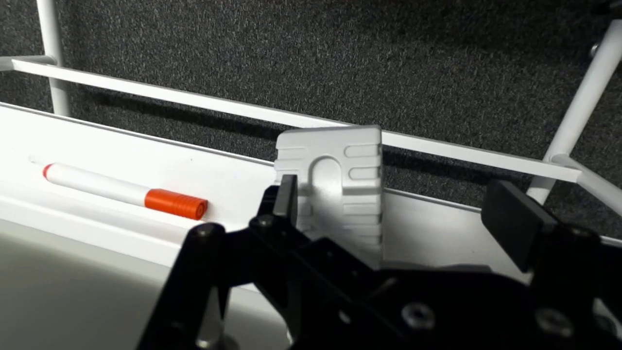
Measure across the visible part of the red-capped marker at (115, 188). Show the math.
True size ≈ 13.8 cm
Edges: (43, 170), (206, 211)
Apparent size = sqrt((206 - 43)^2 + (211 - 170)^2) = 168 px
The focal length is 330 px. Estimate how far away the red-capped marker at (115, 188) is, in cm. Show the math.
Depth = focal length * true size / apparent size = 330 * 13.8 / 168 = 27.1 cm
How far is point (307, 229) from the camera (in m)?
0.170
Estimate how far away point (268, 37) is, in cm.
84.9
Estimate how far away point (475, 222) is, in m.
0.215
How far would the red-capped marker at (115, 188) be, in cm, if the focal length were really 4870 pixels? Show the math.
Depth = focal length * true size / apparent size = 4870 * 13.8 / 168 = 400.0 cm
